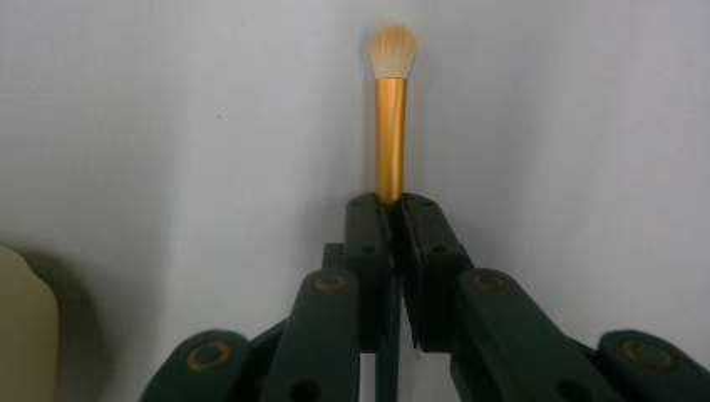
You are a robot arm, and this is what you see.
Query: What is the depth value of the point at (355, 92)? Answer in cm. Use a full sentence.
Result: The estimated depth of the point at (355, 92) from the camera is 10.0 centimeters.
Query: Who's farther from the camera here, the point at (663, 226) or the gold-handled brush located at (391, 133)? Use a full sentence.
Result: Given the point at (663, 226) and the gold-handled brush located at (391, 133), the farther one from the lens is the point at (663, 226).
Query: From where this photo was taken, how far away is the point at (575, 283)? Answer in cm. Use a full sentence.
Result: The point at (575, 283) lies at roughly 11.5 centimeters from the camera.
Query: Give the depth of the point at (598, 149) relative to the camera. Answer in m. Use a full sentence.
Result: The camera is separated from the point at (598, 149) by 0.108 meters.
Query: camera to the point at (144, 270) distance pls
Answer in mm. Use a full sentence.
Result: In camera coordinates, the point at (144, 270) has a depth of 104 millimeters.
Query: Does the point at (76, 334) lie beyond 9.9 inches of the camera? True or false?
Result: false
